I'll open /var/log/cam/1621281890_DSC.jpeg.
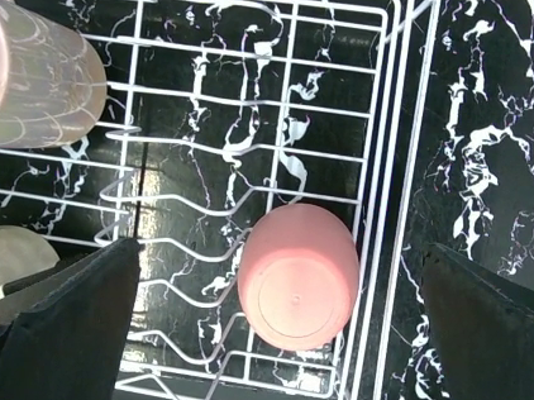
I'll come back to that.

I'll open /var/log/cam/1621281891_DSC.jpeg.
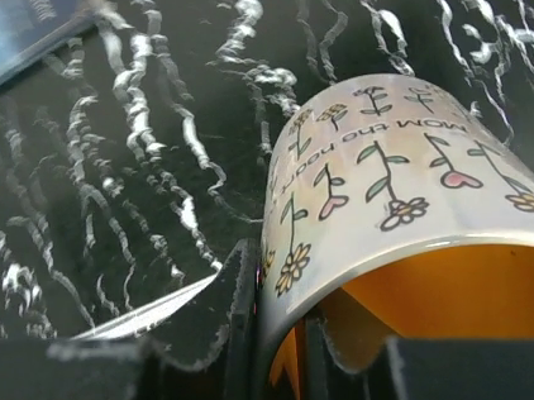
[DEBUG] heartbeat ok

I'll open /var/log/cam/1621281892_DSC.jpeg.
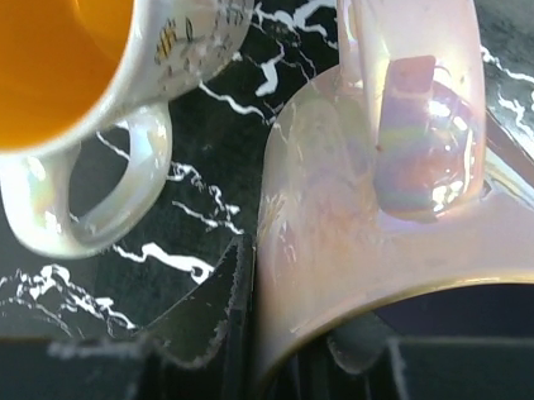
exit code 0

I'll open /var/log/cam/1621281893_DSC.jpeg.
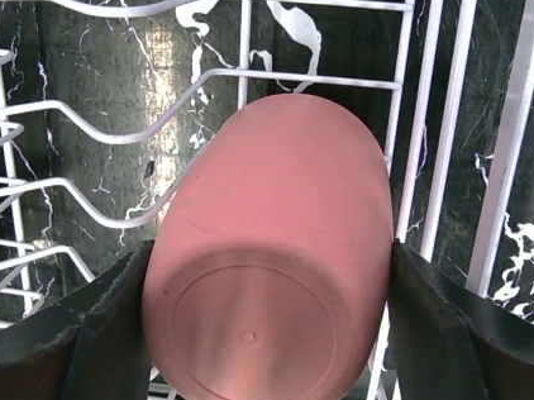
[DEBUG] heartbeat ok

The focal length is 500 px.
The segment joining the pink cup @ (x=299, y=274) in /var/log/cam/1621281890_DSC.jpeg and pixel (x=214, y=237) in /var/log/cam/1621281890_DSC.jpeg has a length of 14.9 cm.
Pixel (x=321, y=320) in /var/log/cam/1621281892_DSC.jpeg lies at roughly 8.4 cm from the camera.
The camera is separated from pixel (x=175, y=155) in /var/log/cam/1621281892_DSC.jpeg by 24.4 cm.
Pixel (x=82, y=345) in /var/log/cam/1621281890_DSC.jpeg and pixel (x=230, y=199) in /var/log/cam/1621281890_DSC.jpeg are 26.5 cm apart.
